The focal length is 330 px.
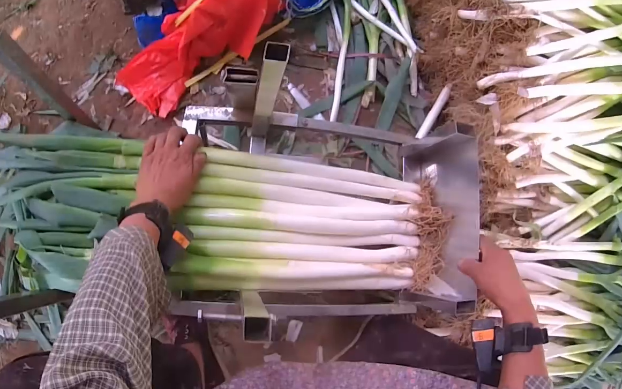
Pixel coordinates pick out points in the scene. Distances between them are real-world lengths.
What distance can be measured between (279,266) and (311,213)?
0.308 ft

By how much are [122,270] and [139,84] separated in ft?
1.86

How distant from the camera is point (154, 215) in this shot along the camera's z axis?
14.87 inches

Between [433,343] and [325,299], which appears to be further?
[325,299]

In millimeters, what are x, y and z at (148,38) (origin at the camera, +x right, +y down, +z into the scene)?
(-412, -415, 709)

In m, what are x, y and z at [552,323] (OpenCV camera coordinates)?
(0.590, 0.290, 0.595)

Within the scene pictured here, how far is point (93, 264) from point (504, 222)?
80.0 cm

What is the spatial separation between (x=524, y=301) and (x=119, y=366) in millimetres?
444

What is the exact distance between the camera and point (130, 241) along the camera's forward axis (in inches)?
12.06

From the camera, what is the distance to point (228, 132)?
728mm

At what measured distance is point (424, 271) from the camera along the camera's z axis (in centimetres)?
52.7

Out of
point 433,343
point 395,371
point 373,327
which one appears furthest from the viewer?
point 373,327

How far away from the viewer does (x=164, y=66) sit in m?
0.68

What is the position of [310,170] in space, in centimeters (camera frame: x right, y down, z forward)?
(-0.1, -3.9, 53.3)

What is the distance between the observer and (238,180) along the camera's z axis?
49.9 centimetres

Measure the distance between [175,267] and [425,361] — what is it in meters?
0.44

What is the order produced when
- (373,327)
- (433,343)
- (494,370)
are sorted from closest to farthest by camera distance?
(494,370) → (433,343) → (373,327)

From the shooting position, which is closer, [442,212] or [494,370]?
[494,370]

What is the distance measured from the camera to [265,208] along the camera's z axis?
0.50m

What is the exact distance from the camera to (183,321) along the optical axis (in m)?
0.60

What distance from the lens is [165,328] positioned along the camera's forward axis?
618 mm

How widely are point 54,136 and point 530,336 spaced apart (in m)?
0.75
